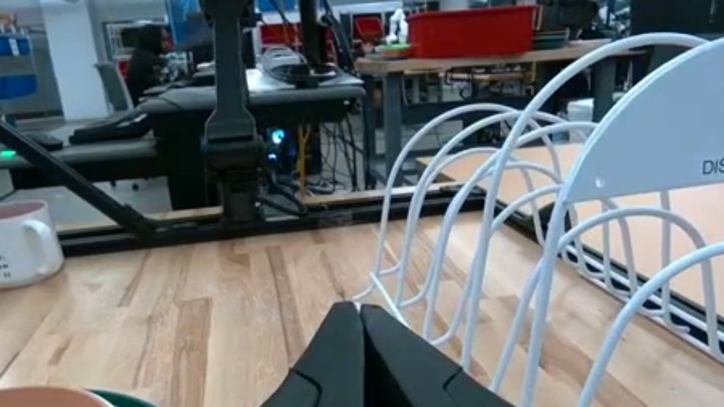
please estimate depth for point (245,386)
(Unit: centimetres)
38.8 cm.
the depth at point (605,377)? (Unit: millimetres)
385 mm.
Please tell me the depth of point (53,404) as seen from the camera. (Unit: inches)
11.1 in.
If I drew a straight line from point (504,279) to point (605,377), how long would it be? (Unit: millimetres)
187 mm.
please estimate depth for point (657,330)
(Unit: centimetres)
43.6 cm.
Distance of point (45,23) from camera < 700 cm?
Yes.
